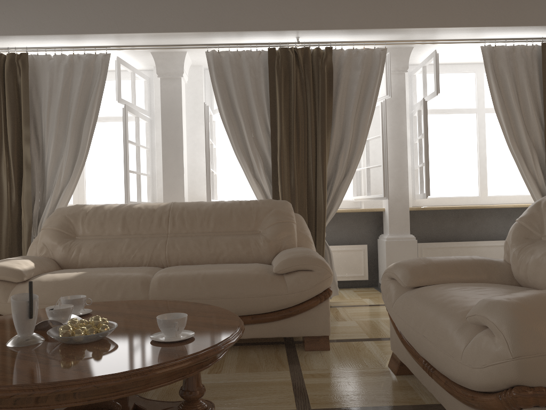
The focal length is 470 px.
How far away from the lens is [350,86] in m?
4.13

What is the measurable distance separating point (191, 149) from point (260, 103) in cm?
105

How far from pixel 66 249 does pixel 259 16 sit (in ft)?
7.79

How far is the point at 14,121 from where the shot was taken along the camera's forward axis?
156 inches

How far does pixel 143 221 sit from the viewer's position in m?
3.31

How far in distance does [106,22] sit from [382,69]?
7.73 feet

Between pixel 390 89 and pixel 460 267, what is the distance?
252 cm

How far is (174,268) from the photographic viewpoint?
2.87 m

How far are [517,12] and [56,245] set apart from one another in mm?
4074

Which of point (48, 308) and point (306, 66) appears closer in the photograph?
point (48, 308)

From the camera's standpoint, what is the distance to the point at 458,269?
2.17 metres

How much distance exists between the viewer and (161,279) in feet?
8.91

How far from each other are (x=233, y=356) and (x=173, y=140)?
2.39 m

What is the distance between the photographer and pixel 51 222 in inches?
130

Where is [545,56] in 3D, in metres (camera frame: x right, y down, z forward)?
(2.36, -1.28, 4.09)

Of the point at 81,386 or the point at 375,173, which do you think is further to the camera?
the point at 375,173

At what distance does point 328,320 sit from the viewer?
2.74 meters

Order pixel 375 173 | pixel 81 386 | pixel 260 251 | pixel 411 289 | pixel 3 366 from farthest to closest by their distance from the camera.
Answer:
pixel 375 173 > pixel 260 251 > pixel 411 289 > pixel 3 366 > pixel 81 386

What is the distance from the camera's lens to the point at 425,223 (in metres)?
4.85

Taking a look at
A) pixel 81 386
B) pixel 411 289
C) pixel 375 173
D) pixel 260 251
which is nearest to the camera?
pixel 81 386

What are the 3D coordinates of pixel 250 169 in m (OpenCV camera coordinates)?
(-0.19, -0.31, 4.12)

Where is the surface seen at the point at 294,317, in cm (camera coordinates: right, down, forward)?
(12, 65, 274)

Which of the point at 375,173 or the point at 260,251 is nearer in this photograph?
the point at 260,251
